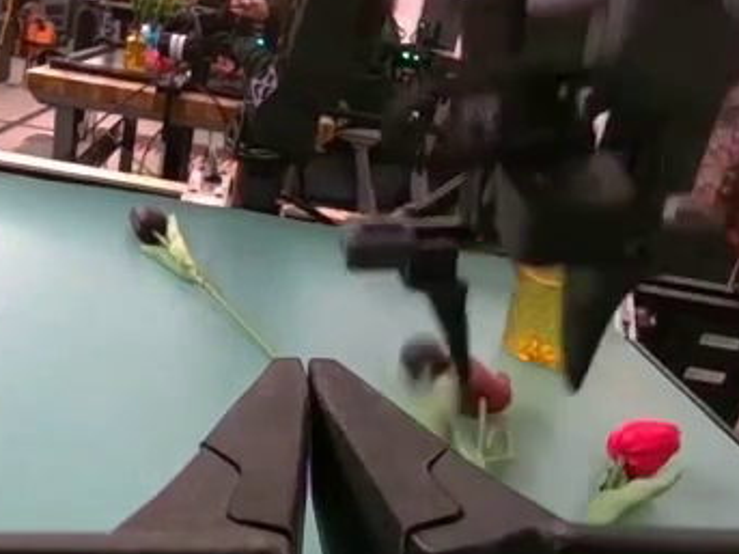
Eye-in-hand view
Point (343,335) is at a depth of 22 inches.
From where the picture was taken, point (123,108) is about 68 inches away.
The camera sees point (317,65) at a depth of 26 inches.
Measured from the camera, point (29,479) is 13 inches away.
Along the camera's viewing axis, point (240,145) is 29 inches out.
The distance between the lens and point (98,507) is 13 inches.
